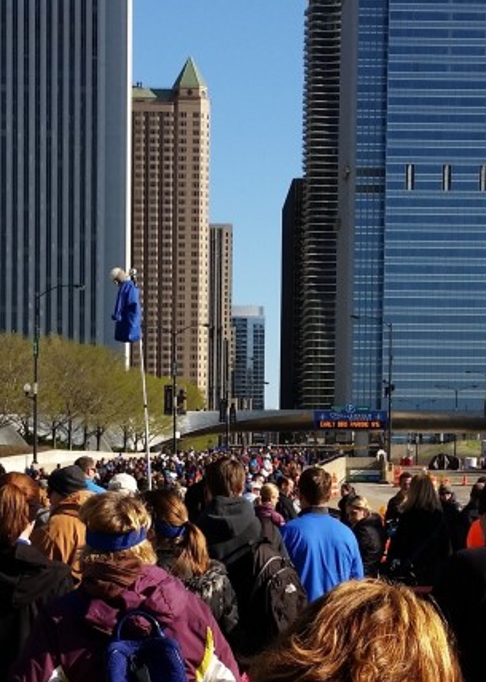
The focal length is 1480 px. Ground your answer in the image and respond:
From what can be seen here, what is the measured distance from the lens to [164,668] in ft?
15.3

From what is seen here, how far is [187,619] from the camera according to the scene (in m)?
5.16

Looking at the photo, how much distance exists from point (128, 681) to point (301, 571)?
13.8 ft

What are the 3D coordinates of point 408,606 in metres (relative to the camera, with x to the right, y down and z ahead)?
(0.27, 0.43, 2.41)

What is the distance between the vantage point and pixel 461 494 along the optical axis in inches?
2054

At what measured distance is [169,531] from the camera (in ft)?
25.8

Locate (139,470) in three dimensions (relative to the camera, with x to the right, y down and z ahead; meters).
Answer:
(-2.62, 3.29, 37.57)

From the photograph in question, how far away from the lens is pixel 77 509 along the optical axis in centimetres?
740

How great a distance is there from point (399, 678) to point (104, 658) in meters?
2.77

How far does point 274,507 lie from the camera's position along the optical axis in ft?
49.6

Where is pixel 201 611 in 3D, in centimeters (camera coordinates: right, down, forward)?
(-15, 96, 525)

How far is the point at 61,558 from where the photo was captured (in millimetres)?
6523

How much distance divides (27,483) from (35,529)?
0.77ft

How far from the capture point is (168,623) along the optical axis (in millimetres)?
5035

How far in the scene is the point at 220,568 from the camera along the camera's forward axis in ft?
23.6
